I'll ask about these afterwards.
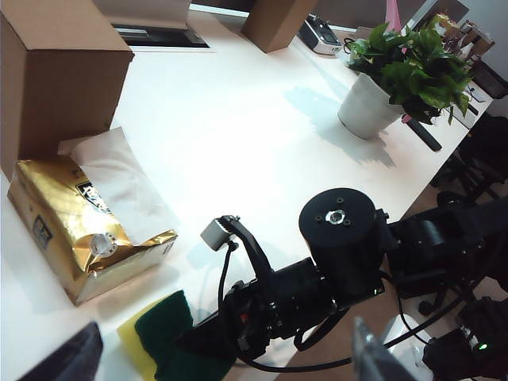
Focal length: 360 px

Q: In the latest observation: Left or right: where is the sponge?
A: left
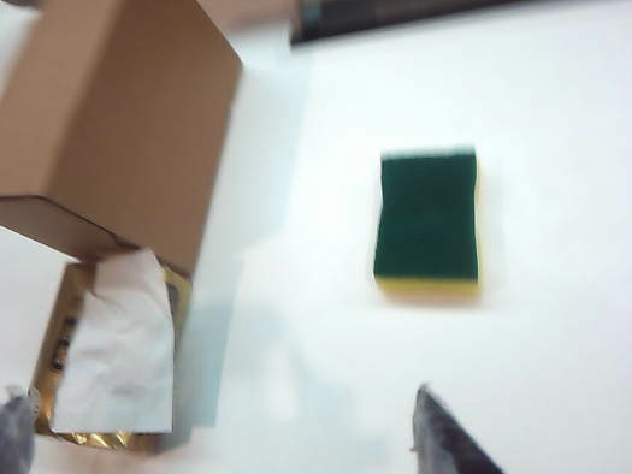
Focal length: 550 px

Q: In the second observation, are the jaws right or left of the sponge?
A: left
